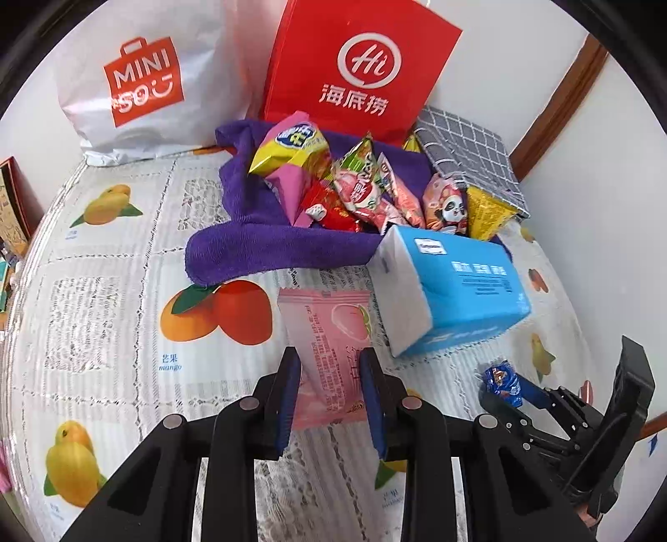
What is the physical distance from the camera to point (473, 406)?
0.19 m

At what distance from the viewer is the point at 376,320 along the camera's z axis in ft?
0.68

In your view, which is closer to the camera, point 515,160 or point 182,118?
point 182,118

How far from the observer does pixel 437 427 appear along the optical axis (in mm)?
64

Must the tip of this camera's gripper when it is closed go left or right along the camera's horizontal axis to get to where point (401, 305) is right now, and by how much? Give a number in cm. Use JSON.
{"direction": "right", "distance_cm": 5.3}

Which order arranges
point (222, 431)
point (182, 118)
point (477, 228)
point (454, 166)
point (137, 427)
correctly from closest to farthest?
point (222, 431) < point (137, 427) < point (182, 118) < point (477, 228) < point (454, 166)

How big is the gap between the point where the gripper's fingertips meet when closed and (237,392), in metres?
0.07

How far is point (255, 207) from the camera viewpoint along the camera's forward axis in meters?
0.20

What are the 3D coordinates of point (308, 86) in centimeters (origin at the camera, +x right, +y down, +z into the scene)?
(-2.6, -25.9, 24.9)

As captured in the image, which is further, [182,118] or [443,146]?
[443,146]

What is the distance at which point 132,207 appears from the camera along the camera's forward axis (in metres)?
0.19

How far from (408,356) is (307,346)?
11.2cm

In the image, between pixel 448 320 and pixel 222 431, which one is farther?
pixel 448 320

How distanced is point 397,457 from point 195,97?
1.107 ft

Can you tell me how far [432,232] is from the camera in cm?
19.7

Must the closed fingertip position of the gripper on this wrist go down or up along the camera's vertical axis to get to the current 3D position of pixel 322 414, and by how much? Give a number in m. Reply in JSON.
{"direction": "down", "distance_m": 0.027}

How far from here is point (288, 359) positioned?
10.6cm

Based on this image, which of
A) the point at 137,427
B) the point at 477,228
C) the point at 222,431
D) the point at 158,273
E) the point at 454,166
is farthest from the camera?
the point at 454,166

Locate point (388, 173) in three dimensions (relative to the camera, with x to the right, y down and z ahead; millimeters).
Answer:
(74, -145, 291)

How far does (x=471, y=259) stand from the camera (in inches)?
7.63

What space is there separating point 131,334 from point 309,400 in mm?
132

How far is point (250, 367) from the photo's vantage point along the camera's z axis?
0.16 metres

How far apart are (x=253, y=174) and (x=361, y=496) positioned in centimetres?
27.0

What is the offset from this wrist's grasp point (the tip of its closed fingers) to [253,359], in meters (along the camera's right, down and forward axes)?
(-0.050, 0.012, 0.030)

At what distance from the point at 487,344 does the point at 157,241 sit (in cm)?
33.5

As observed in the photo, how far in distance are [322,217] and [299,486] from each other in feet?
0.68

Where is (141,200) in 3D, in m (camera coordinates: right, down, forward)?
(-0.191, -0.091, 0.198)
